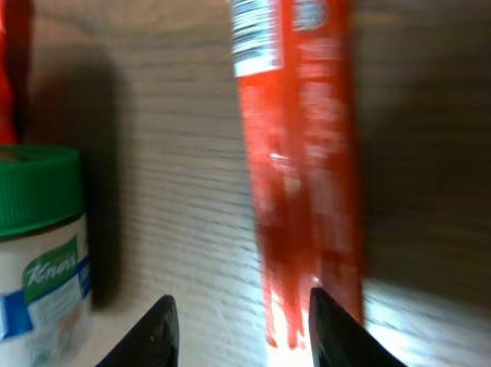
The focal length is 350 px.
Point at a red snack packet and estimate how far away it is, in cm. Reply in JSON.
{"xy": [292, 60], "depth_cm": 9.0}
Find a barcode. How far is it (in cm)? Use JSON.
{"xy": [255, 57], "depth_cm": 9.4}
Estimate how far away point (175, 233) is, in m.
0.134
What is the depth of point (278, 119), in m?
0.095
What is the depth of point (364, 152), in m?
0.097
